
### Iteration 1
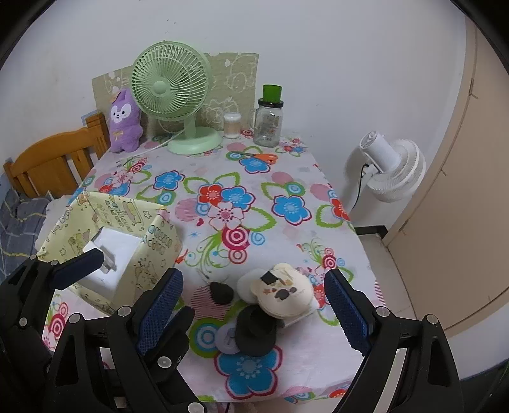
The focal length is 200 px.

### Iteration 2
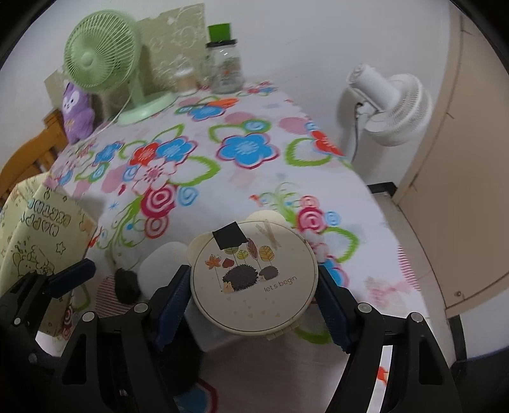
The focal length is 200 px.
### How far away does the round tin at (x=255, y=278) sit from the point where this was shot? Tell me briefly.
Roughly 4.1 in from the viewpoint.

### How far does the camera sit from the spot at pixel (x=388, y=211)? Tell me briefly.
I'd say 41.0 in.

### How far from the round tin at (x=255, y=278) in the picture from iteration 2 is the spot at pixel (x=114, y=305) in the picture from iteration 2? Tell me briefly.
My estimate is 5.5 in.

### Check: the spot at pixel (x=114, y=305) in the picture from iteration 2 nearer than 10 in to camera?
yep

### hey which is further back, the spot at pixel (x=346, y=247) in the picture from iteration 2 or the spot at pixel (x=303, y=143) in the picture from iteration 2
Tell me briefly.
That's the spot at pixel (x=303, y=143) in the picture from iteration 2.

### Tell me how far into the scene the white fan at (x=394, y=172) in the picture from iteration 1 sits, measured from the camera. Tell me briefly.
22.4 in from the camera.

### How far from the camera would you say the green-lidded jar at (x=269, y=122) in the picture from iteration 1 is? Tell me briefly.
20.0 in.

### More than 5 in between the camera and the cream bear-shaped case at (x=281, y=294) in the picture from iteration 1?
yep

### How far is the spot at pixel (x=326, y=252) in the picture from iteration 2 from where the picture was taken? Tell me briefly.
The spot at pixel (x=326, y=252) in the picture from iteration 2 sits about 6.2 in away.

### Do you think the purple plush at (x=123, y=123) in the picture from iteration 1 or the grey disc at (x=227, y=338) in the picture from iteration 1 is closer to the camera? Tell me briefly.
That's the grey disc.

